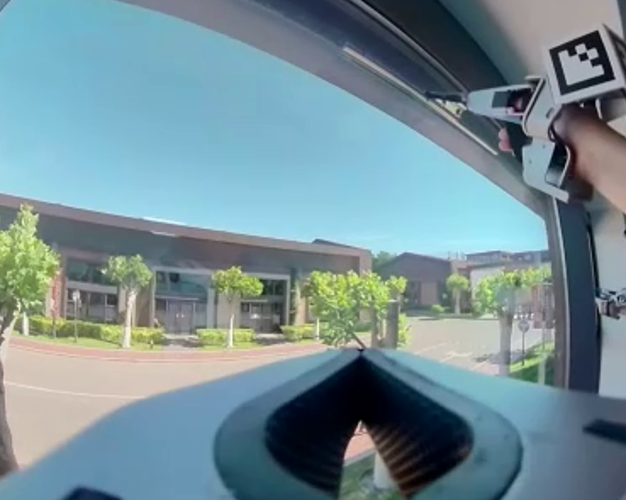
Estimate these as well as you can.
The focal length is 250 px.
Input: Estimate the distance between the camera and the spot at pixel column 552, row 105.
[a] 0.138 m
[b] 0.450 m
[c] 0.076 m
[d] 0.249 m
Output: [a] 0.138 m
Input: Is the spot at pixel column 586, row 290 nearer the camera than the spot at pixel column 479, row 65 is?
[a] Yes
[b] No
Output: [b] No
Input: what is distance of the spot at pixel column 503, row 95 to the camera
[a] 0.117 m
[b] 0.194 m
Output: [b] 0.194 m
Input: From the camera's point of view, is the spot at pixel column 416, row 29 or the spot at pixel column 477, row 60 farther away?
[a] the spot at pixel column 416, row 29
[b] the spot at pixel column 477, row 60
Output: [b] the spot at pixel column 477, row 60
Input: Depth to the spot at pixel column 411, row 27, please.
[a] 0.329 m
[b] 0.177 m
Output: [a] 0.329 m
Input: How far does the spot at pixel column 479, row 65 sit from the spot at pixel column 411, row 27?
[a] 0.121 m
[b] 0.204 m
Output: [b] 0.204 m
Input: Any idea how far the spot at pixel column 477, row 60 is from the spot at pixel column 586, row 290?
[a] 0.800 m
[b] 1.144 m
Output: [b] 1.144 m
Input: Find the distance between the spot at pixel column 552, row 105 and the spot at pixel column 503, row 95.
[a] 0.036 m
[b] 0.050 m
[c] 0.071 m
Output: [c] 0.071 m
